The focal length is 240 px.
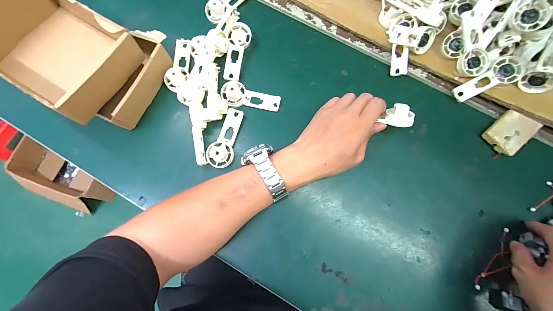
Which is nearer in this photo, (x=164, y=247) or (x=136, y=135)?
(x=164, y=247)

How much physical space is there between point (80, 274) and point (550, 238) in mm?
533

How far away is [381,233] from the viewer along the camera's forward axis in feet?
1.14

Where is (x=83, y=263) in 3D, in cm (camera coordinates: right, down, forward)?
(-19.3, 10.9, 24.0)

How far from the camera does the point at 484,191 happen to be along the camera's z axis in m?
0.36

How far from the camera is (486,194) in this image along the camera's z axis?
357 millimetres

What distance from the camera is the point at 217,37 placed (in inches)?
14.99

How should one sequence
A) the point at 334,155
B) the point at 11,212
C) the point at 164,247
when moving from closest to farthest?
1. the point at 164,247
2. the point at 334,155
3. the point at 11,212

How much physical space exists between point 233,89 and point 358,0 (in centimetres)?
27.5

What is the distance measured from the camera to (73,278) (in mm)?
224

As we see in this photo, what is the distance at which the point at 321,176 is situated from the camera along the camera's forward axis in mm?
335

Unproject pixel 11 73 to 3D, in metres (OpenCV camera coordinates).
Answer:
(-0.373, -0.116, 0.338)

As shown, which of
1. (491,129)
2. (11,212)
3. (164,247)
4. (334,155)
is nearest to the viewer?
(164,247)

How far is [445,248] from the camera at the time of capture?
347 mm

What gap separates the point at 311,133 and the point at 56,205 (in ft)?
4.40

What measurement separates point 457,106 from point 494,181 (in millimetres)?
126

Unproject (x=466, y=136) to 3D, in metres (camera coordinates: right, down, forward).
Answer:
(0.303, -0.030, 0.383)

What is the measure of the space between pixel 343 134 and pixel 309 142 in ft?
0.15

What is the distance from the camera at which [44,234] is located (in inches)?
42.54

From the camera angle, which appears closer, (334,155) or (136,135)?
(334,155)

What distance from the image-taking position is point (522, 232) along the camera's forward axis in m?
0.34

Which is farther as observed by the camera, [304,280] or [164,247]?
[304,280]

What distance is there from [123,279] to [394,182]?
0.36 m
